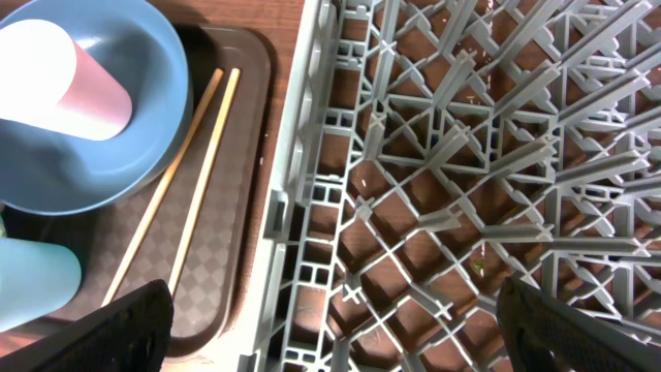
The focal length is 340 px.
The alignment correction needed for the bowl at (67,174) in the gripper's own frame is 0.24m to the left and 0.05m down.
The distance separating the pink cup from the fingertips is 0.25m.
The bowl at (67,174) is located 0.33m from the end effector's fingertips.
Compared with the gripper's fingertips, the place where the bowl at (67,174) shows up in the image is higher.
